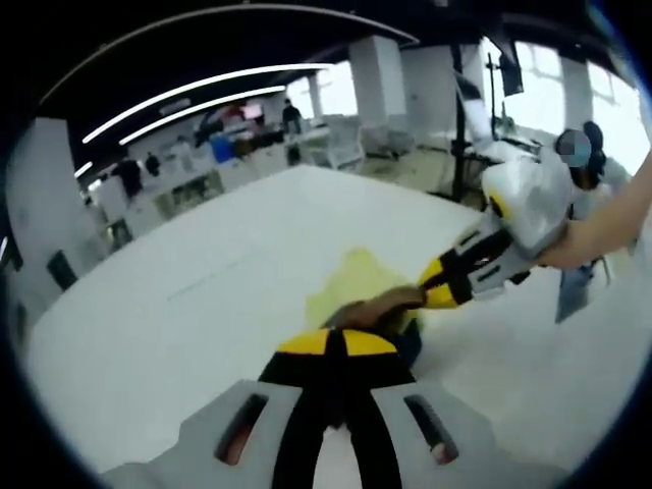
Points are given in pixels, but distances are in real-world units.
From point x=392, y=101 to point x=499, y=189 it is 433cm.
From the viewpoint of this photo, point x=172, y=270 is 46cm away.
From where the picture was taken, point x=272, y=271 is about 41cm away.
Comparing how far point x=499, y=189 and point x=392, y=101 are from the camera, the nearer is point x=499, y=189.
Of point x=199, y=399 and point x=479, y=80, the one with the larger depth is point x=479, y=80.
Measured in 3D, the distance from point x=172, y=270 to point x=479, y=80 is 493cm.
Along the camera's viewing axis, point x=424, y=369 is 21cm out.
The straight-line distance between point x=199, y=399 and point x=424, y=369 is 30cm.
